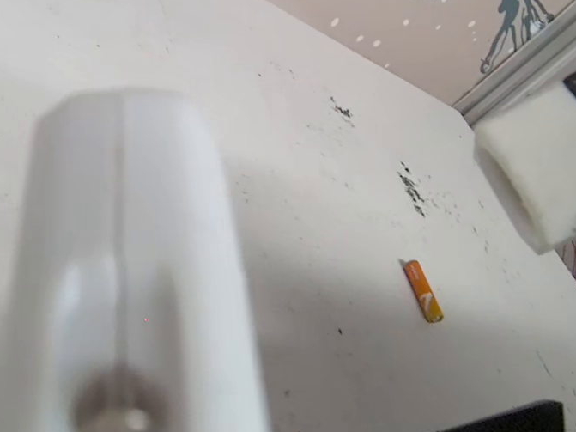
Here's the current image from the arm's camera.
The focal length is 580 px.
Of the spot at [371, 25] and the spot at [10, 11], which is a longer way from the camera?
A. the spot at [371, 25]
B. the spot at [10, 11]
A.
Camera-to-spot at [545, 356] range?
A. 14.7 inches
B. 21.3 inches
B.
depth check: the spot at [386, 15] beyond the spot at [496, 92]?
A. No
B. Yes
A.
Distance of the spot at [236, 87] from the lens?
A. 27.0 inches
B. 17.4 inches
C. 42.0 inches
B.
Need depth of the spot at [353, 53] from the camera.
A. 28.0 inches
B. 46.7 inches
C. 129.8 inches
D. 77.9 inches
A.
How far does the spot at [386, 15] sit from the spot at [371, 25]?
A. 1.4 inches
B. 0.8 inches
B.
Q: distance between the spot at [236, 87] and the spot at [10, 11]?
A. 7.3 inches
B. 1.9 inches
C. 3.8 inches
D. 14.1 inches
A.
